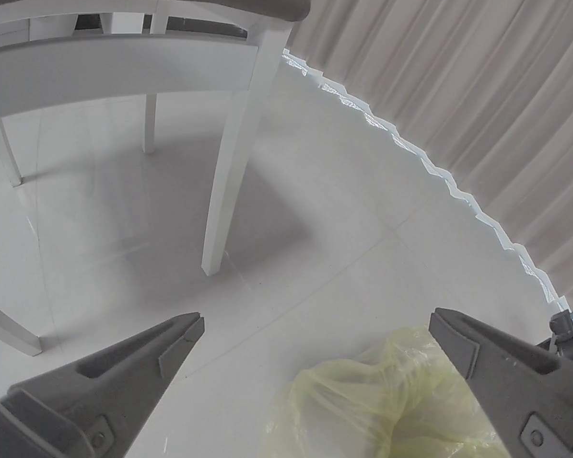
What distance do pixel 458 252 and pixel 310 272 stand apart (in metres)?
0.604

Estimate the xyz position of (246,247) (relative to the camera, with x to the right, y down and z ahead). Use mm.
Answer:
(-84, 40, 527)

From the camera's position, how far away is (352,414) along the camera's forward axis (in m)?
0.178

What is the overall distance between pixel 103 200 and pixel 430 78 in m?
1.423

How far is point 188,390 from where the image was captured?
33.8 cm

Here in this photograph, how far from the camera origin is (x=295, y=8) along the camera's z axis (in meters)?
0.135

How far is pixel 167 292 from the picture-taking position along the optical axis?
0.416m

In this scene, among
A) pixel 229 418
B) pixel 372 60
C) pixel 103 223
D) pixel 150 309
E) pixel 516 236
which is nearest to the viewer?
pixel 229 418

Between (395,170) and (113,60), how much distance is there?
1.058 meters

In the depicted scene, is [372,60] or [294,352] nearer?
[294,352]

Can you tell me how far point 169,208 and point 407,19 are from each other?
145.5 cm

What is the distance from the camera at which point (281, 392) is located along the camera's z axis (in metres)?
0.383

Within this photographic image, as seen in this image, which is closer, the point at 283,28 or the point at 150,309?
the point at 283,28

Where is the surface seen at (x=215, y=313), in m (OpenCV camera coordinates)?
(-0.125, 0.148, 0.425)

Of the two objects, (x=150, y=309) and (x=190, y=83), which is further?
(x=150, y=309)

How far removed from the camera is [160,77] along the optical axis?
0.475ft

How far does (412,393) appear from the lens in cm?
20.4

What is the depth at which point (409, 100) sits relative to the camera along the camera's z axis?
1.130 meters

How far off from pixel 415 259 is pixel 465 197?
70.7 centimetres

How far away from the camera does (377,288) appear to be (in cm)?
57.0

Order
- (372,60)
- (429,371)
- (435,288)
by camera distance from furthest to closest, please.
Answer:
(372,60) > (435,288) > (429,371)

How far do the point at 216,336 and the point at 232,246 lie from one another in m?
0.182

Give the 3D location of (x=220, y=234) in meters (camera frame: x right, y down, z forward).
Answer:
(-0.097, 0.009, 0.366)
